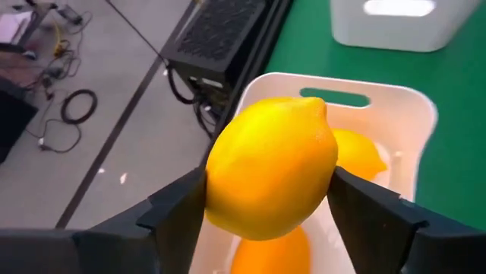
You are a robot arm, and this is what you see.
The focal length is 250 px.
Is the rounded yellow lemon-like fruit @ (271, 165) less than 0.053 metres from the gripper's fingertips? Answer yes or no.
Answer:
yes
